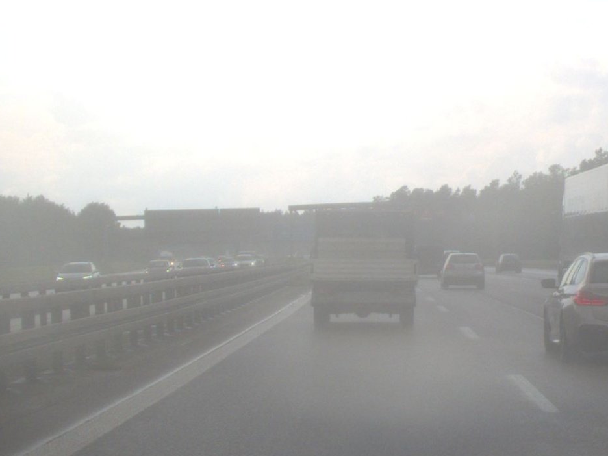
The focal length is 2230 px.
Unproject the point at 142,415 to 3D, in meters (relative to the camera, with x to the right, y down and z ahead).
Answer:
(-1.46, 1.69, 20.27)

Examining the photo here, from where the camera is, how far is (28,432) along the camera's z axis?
18298 mm

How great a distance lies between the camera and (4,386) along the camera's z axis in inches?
970

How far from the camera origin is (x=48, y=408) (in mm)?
21210

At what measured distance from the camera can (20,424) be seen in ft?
64.3

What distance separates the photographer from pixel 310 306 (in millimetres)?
41228

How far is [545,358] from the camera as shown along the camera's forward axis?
27479 millimetres

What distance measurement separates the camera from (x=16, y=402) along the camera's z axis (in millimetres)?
22039

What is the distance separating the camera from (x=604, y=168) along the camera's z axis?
60.5 metres

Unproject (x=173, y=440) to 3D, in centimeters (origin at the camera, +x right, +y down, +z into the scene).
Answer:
(-104, 169, 1787)

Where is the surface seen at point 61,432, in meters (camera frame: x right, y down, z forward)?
(-2.01, 1.68, 18.53)

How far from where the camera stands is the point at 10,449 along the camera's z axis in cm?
1696
